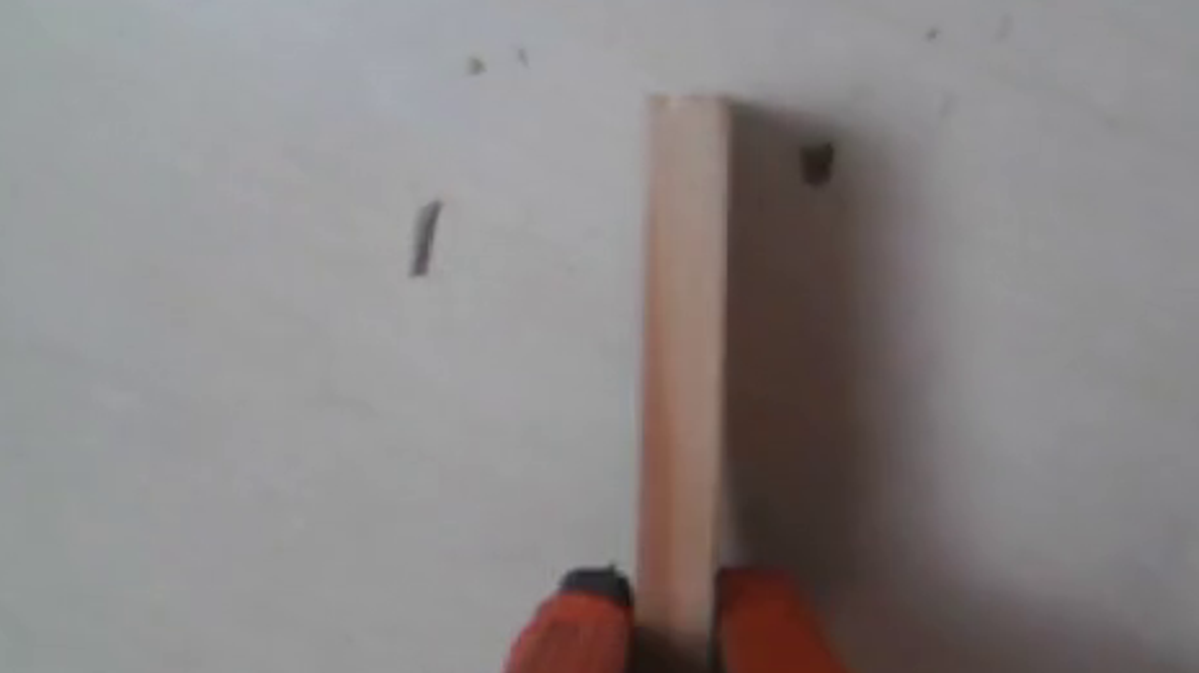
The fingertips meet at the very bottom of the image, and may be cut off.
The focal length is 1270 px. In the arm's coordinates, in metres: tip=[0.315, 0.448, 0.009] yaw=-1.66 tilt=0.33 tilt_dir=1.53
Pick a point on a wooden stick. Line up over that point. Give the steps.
Wooden stick: pixel (687, 351)
Going straight down, the gripper lands at: (677, 665)
Error right in the picture ≈ 0.002 m
Error up in the picture ≈ 0.034 m
Picture right, in the arm's axes = (cos(yaw), sin(yaw)) = (cos(-1.66), sin(-1.66)) = (-0.089, -0.996)
Picture up, in the arm's axes = (-sin(yaw), cos(yaw)) = (0.996, -0.089)
Move = error right × picture right + error up × picture up = 0.002 × (-0.089, -0.996) + 0.034 × (0.996, -0.089) = (0.034, -0.005) m
Goal = tip + move = (0.315, 0.448) + (0.034, -0.005) = (0.349, 0.443) m
Distance to move = √(0.034² + (-0.005)²) = 0.034 m
Lined up already (within 0.02 m)? 0.034 ≥ 0.02, so no
